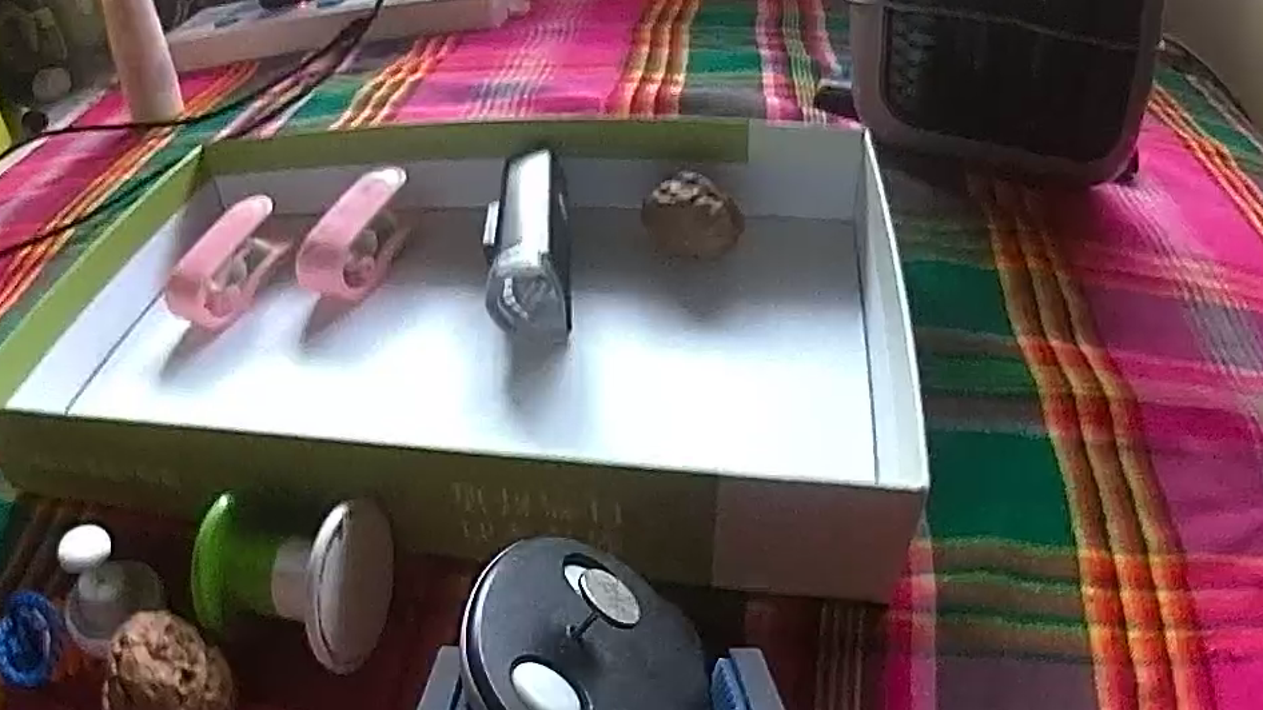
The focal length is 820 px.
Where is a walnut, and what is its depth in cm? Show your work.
Position in the image: (694, 214)
Edges: (653, 189), (728, 251)
Span in the image = sqrt((728 - 653)^2 + (251 - 189)^2) = 97 px
Physical span ≈ 2.9 cm
Depth = focal length * physical span / span in the image = 820 * 2.9 / 97 = 24.5 cm
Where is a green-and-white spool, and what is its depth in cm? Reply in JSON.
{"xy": [278, 571], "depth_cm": 15.1}
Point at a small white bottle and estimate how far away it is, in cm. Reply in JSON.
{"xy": [98, 591], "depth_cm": 15.6}
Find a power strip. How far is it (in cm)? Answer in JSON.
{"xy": [345, 18], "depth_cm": 43.3}
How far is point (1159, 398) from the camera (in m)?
0.191
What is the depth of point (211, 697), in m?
0.141
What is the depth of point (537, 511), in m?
0.157
